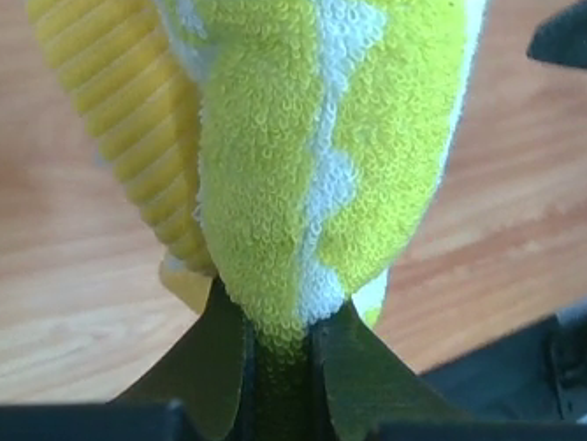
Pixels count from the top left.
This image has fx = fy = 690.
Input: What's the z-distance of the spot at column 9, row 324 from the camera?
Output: Approx. 11.9 inches.
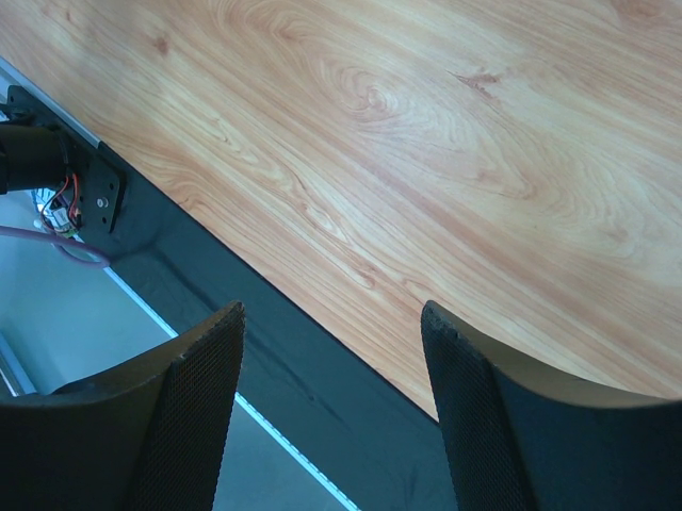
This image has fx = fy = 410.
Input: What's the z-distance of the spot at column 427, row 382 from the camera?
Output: Approx. 11.4 inches.
